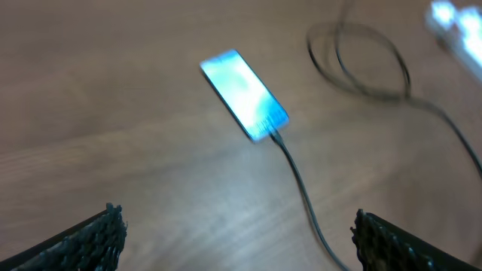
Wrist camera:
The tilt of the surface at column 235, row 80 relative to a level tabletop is 1°.
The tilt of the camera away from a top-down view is 27°.
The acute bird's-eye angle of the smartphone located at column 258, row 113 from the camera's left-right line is 57°.
